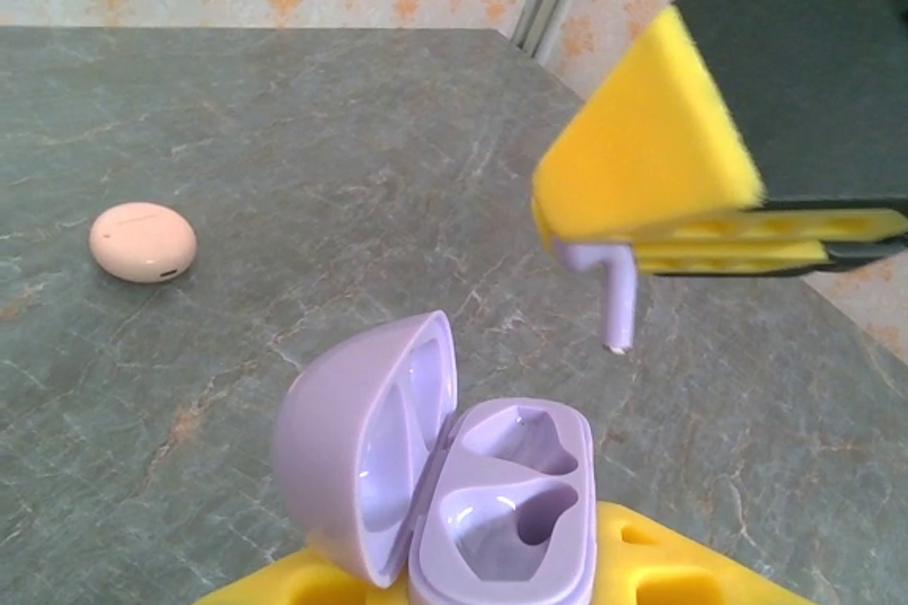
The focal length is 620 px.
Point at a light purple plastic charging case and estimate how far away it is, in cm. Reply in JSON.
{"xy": [479, 498], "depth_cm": 7.3}
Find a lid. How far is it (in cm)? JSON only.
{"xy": [365, 415], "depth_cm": 6.2}
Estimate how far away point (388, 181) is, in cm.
46.6
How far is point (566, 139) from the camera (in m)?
0.11
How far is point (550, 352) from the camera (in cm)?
40.5
